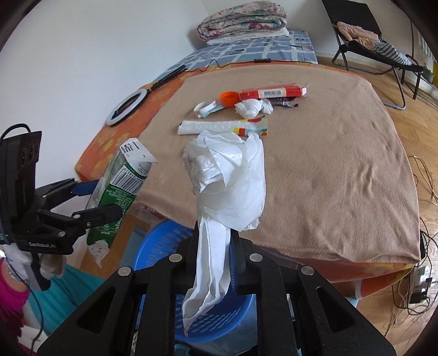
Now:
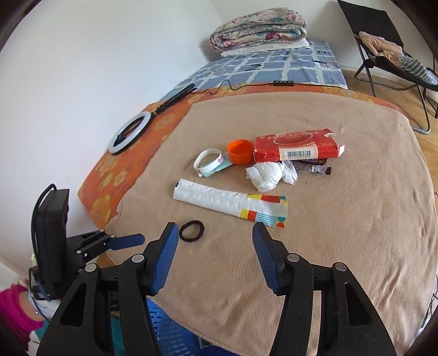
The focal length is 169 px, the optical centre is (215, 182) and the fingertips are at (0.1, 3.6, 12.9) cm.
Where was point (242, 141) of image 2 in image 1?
[230, 92]
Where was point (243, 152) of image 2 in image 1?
[232, 97]
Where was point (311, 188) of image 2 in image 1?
[284, 116]
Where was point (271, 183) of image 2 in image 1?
[254, 111]
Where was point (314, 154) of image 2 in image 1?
[283, 93]
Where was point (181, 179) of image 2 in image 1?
[184, 120]
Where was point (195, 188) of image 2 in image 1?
[196, 123]
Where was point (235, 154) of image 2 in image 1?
[225, 98]
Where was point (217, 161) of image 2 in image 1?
[212, 105]
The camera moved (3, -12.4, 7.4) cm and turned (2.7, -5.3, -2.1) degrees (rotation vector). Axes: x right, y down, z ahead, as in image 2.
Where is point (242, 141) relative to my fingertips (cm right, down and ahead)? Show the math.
Same point in image 1: (230, 92)
Lens distortion: too large to triangulate
Estimated depth ≈ 30.1 cm
Right of the camera = (x − centre x) × depth / focal length = (242 − 215) × 30.1 / 169 = 4.8 cm
Down from the camera = (y − centre y) × depth / focal length = (141 − 182) × 30.1 / 169 = -7.3 cm
Offset = (right, down, depth) − fingertips = (4.8, -7.3, 30.1) − (0.1, 3.6, 12.9) = (4.7, -10.9, 17.2) cm
Is that point where the fingertips would close? no
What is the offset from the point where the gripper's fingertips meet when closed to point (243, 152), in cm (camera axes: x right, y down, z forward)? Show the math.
Same point in image 1: (232, 97)
Lens distortion: too large to triangulate
Estimated depth ≈ 29.8 cm
Right of the camera ≈ 5.1 cm
Down from the camera ≈ -5.4 cm
Offset = (right, down, depth) − fingertips = (5.1, -5.4, 29.8) − (0.1, 3.6, 12.9) = (5.0, -9.0, 16.9) cm
Is that point where the fingertips would close? no
